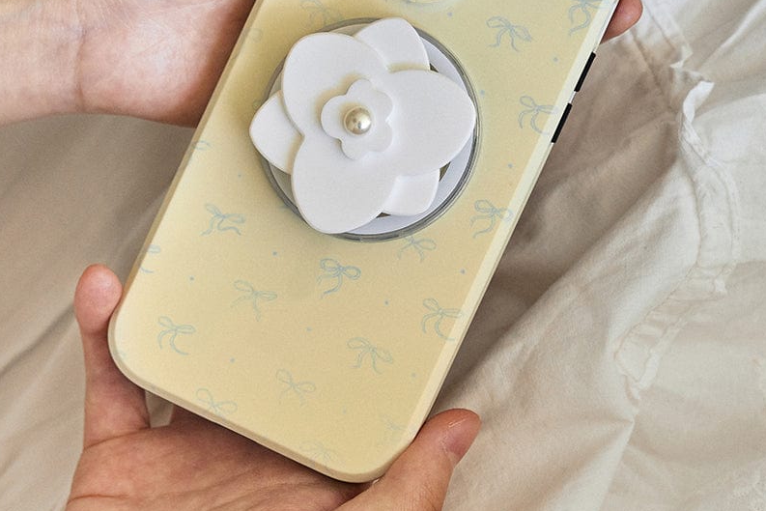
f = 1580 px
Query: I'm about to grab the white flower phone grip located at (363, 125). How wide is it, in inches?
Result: approx. 2.0in
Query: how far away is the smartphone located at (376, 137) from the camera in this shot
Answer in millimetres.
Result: approx. 376mm
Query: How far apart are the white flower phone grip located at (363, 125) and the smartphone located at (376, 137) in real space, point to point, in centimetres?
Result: approx. 0.5cm
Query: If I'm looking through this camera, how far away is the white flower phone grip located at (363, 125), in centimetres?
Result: approx. 37.3cm
